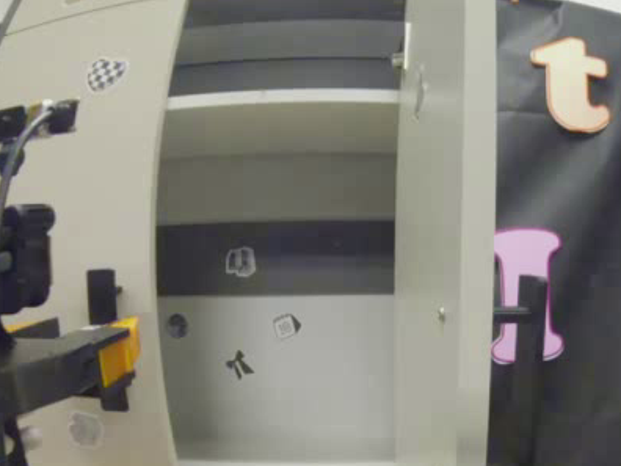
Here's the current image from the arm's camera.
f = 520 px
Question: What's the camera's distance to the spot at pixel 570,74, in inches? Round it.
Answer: 26 inches

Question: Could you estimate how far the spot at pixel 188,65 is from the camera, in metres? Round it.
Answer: 0.58 metres

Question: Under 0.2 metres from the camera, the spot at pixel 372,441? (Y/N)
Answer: N

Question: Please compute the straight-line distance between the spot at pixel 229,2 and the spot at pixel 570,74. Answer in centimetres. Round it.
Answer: 53 centimetres

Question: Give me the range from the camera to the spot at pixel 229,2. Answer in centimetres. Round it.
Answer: 39 centimetres

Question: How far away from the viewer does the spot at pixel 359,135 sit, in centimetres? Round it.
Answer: 49 centimetres

